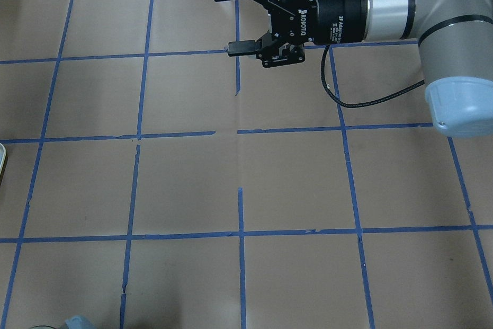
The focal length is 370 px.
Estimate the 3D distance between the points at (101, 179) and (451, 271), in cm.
76.6
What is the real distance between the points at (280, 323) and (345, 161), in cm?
36.9
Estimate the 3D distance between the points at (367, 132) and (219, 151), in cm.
35.0
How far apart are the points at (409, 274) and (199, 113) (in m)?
0.571
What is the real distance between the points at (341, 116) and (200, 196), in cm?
38.4
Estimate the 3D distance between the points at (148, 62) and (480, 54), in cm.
78.3
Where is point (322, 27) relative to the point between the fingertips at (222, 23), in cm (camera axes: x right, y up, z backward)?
11.6, -2.0, 4.8
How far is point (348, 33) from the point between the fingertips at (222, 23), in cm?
15.6
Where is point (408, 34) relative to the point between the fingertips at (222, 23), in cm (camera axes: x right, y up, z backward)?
21.4, -2.8, 4.7
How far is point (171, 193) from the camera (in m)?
0.831
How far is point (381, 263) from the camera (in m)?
0.746
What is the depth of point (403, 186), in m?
0.807
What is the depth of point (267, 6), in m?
0.426
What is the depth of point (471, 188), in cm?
80.0
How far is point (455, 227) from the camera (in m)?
0.771
